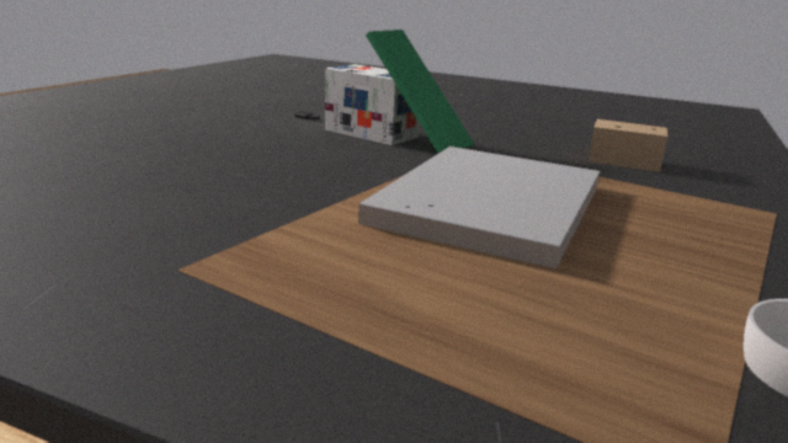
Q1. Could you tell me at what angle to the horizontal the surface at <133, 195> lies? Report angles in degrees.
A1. 0

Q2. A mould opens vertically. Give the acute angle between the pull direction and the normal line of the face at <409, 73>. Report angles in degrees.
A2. 47

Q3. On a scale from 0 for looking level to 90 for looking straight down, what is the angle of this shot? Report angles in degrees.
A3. 22

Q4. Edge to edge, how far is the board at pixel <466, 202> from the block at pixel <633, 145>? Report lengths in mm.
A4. 98

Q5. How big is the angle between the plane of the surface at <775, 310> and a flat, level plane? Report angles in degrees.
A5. 87

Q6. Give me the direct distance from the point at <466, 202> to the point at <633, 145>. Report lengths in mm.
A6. 281

